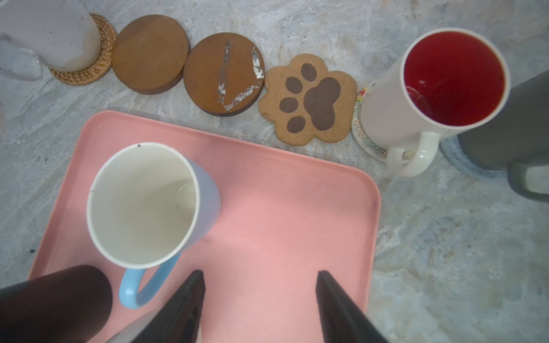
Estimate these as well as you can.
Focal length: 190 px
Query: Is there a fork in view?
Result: No, there isn't
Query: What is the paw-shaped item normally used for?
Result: Resting drinks on
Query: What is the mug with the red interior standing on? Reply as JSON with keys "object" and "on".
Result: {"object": "mug with red interior", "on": "round woven coaster"}
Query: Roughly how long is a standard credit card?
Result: About 8.6 cm
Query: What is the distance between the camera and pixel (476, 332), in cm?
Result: 20.9
